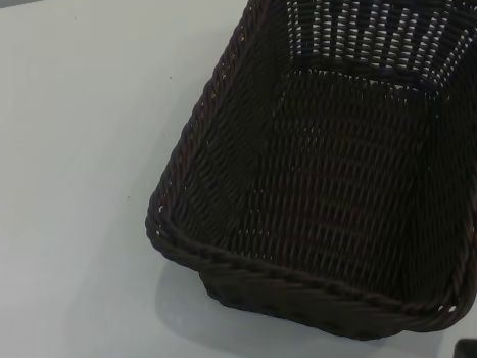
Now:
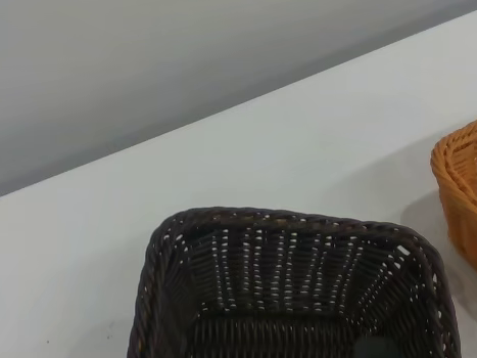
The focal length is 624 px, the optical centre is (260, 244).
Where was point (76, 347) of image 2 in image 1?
[191, 78]
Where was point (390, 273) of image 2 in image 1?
[470, 40]
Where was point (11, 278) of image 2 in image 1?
[151, 25]
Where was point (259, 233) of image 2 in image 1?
out of view
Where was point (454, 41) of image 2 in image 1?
out of view
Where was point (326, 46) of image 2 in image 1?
out of view
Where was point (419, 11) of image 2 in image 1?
out of view
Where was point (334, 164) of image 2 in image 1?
out of view
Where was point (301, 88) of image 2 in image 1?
out of view
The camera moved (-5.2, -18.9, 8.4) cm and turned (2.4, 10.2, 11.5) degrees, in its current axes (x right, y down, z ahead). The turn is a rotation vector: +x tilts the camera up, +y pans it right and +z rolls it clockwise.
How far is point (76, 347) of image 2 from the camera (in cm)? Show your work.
Same point in image 1: (191, 78)
Lens distortion: small
With the camera's turn undone = (191, 78) rotated by (-2.4, -10.2, -11.5) degrees = (46, 128)
Disparity in y = 128 − 347 = -219 px
Pixels from centre = 128 − 244 = -116 px
Depth = (focal length × move down − pixels from centre × move ahead) ÷ disparity = (624 × (-18.9) − (-116) × 8.4) ÷ (-219) = (-11793.6 − (-974.4)) ÷ (-219) = -10819.2 ÷ (-219) = 49.4 cm
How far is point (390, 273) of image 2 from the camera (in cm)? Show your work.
Same point in image 1: (470, 40)
Lens distortion: small
With the camera's turn undone = (470, 40) rotated by (-2.4, -10.2, -11.5) degrees = (312, 50)
Disparity in y = 50 − 273 = -223 px
Pixels from centre = 50 − 244 = -194 px
Depth = (focal length × move down − pixels from centre × move ahead) ÷ disparity = (624 × (-18.9) − (-194) × 8.4) ÷ (-223) = (-11793.6 − (-1629.6)) ÷ (-223) = -10164 ÷ (-223) = 45.6 cm
